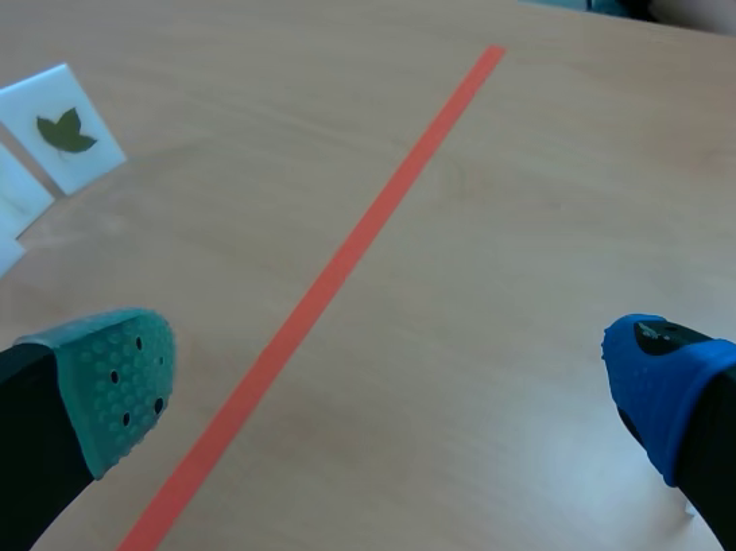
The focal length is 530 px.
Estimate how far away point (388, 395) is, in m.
0.343
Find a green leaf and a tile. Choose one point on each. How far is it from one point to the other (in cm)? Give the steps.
Green leaf: pixel (64, 135), depth ≈ 42.0 cm
Tile: pixel (49, 113), depth ≈ 40.3 cm
Difference across the image ≈ 1.1 cm
Depth difference = 42.0 - 40.3 = 1.7 cm
Distance = sqrt(difference across the image^2 + depth difference^2) = sqrt(1.1^2 + 1.7^2) = 2.0 cm
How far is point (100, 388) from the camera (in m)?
0.091
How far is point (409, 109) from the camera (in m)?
0.501
